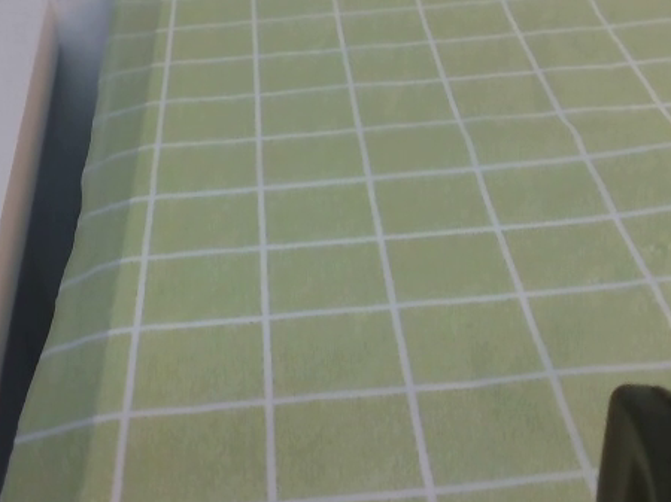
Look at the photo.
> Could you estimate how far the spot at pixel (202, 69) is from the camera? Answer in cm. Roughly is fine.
50 cm from the camera.
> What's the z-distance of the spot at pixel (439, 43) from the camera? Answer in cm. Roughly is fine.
Around 51 cm.
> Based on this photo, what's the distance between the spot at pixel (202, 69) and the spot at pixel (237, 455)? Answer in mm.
Around 264 mm.
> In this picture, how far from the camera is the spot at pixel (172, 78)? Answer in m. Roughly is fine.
About 0.50 m from the camera.
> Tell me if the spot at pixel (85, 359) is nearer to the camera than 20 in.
yes
